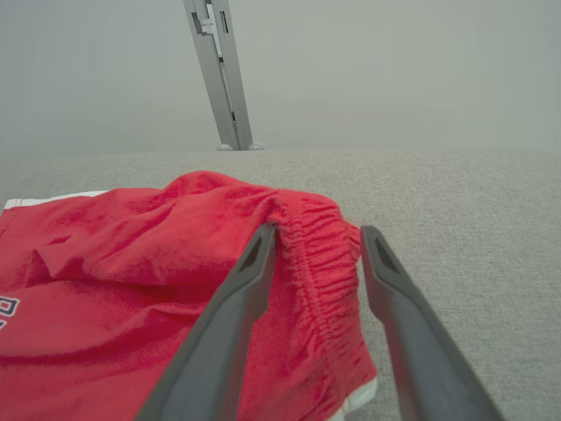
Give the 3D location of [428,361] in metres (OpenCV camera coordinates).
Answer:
(0.031, 0.032, 0.058)

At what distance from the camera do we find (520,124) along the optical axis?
56.6 cm

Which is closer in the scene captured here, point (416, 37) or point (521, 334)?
point (521, 334)

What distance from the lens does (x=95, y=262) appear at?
17.7 centimetres

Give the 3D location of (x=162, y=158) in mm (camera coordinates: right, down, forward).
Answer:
(-148, -65, 378)

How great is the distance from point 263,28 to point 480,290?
55.2cm

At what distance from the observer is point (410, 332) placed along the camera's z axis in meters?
0.064

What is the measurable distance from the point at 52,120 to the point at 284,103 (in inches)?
21.51

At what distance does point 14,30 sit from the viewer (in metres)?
0.588

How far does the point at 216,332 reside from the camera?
7.0cm

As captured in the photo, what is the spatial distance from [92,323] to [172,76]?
0.569 m

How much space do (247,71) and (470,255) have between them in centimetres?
53.7

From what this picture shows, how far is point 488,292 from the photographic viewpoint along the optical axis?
173mm

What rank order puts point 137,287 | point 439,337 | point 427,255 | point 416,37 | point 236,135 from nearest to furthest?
1. point 439,337
2. point 137,287
3. point 427,255
4. point 416,37
5. point 236,135

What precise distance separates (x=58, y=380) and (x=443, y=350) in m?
0.184

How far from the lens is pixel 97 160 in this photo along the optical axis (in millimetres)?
391

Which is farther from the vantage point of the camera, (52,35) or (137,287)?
(52,35)

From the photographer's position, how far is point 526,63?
19.62 inches

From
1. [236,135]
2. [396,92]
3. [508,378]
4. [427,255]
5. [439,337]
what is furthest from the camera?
[236,135]

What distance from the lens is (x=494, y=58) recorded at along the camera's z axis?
50.2 centimetres

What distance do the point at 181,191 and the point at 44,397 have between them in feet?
0.453

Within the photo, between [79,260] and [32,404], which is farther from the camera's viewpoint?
[79,260]

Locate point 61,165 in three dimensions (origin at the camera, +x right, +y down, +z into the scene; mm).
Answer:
(-278, -57, 389)
